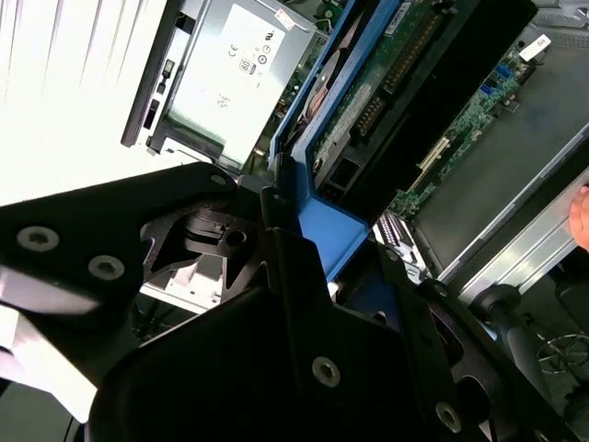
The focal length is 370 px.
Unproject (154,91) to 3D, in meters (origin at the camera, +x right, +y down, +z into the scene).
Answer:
(-0.109, -0.100, 0.284)

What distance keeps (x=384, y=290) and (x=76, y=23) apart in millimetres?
475

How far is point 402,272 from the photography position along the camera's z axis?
0.402 ft

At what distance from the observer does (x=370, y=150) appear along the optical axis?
11.9cm

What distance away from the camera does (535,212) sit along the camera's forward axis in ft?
1.09

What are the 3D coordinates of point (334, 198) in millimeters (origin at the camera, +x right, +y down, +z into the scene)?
(14, -7, 128)

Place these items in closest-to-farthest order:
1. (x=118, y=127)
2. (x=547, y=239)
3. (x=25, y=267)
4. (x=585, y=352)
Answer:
(x=25, y=267)
(x=118, y=127)
(x=547, y=239)
(x=585, y=352)

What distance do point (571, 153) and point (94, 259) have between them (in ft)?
1.22

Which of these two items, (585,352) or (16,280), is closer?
(16,280)

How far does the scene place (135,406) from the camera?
53 mm

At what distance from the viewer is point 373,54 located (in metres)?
0.14

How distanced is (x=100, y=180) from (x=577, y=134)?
1.812 ft

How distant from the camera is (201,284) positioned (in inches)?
23.08

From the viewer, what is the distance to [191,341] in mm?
67

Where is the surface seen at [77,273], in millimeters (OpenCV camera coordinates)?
(-38, 10, 63)

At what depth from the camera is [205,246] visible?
10.7cm

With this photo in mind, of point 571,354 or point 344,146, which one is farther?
point 571,354

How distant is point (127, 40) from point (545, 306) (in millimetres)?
1974

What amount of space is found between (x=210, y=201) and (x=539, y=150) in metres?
0.37

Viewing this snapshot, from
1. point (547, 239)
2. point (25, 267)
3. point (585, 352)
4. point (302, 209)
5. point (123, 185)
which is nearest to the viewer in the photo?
point (25, 267)

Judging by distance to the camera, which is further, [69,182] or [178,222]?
[69,182]

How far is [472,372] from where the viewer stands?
0.10m

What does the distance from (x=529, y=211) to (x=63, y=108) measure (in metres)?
0.54
